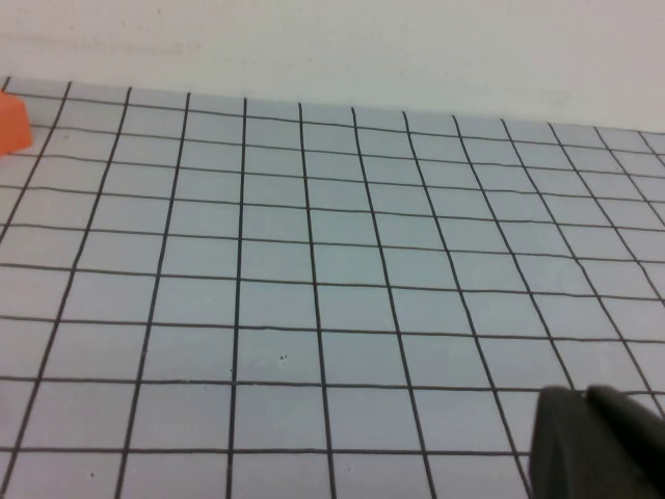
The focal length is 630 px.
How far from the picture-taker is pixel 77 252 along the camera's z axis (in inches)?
15.44

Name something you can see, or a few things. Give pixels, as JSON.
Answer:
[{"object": "orange block", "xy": [11, 124]}]

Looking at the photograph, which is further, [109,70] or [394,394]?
[109,70]

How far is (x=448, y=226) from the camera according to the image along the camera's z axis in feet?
1.578

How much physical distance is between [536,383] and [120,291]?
0.834ft

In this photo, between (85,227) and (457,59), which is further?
(457,59)

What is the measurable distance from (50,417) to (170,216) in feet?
0.545

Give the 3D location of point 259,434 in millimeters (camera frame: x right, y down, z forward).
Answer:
(-36, 87, 320)

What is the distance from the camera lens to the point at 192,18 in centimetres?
51.2

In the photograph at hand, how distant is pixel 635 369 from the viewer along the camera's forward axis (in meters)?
0.404

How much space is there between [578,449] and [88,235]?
369mm

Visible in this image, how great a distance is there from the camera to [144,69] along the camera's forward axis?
0.536 metres

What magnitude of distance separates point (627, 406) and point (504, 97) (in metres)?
0.543

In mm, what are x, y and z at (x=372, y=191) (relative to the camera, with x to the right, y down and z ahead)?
(33, -56, 497)

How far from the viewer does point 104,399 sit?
1.048 feet

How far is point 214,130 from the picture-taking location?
521mm

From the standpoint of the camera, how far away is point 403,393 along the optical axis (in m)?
0.356

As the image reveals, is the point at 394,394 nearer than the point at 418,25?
Yes
